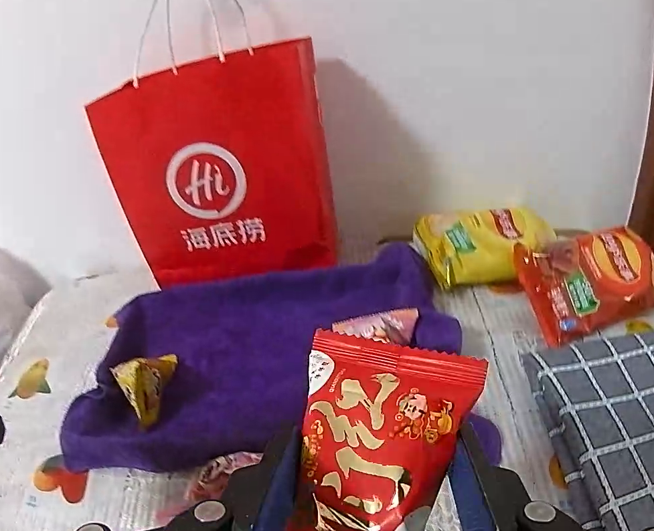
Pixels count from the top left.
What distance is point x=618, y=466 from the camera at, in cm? Approx. 21.3 centimetres
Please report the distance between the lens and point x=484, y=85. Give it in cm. Approx. 44.8 centimetres
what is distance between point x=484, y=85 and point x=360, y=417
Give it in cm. Approx. 47.1 centimetres
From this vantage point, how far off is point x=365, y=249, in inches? Approx. 21.4 inches
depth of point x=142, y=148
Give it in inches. Approx. 14.9 inches
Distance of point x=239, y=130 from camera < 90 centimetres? Yes
